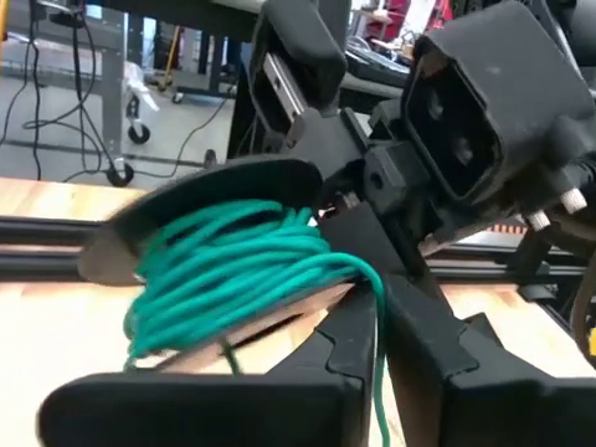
Estimate the distance between the camera and pixel (188, 282). Answer in a sentence.
It's roughly 9.3 cm from the lens.
What's the 3D distance pixel (188, 282) to pixel (154, 281)? Tell me briefly.
roughly 0.9 cm
What depth would a depth sensor at the camera report for pixel (316, 66)? Answer in a sentence.
It's roughly 16.9 cm from the lens.
Depth-wise, pixel (154, 281) or pixel (392, 407): which comes first? Answer in a sentence.
Pixel (154, 281) is closer.
Guess how far pixel (153, 301) is from the lens. Tell me briefly.
Somewhere near 9.4 cm.
